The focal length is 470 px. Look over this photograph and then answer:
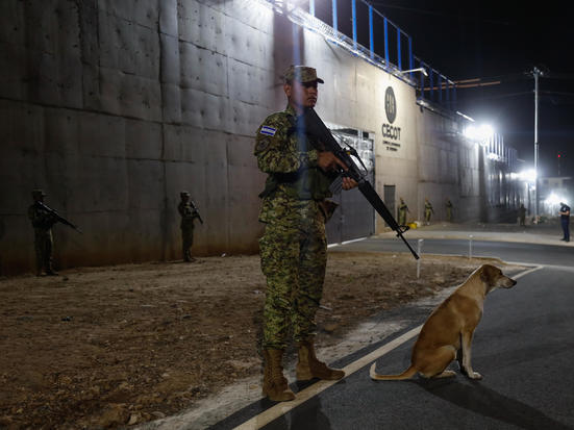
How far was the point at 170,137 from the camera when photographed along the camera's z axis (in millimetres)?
12499

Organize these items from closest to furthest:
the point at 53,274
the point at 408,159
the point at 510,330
1. the point at 510,330
2. the point at 53,274
3. the point at 408,159

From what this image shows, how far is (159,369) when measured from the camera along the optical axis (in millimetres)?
4025

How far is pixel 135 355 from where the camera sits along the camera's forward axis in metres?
4.34

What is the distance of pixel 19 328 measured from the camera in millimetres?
4971

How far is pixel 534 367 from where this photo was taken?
378cm

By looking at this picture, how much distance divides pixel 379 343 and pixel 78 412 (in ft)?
9.36

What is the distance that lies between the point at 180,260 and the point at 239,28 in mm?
7595

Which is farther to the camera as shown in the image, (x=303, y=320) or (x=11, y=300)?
(x=11, y=300)

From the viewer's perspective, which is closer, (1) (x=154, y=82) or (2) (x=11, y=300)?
(2) (x=11, y=300)

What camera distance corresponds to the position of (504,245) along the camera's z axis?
17.3 m

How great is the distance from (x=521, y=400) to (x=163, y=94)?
1131 centimetres

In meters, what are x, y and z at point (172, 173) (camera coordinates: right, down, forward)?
(-3.07, -1.12, 12.56)

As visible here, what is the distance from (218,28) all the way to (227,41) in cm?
48

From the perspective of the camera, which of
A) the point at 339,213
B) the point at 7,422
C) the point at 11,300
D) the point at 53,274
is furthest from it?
the point at 339,213

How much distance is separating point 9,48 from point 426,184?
2663 cm

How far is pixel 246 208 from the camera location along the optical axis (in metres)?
15.1

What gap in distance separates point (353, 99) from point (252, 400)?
66.5ft

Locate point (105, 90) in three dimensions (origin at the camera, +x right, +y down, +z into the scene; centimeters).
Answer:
(-423, -292, 1099)

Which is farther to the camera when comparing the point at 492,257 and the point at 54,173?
the point at 492,257

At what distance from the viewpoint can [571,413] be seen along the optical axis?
2.89 m

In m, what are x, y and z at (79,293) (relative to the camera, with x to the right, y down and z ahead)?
(-3.20, 1.21, 7.28)

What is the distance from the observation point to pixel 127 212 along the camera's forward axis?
11.5m
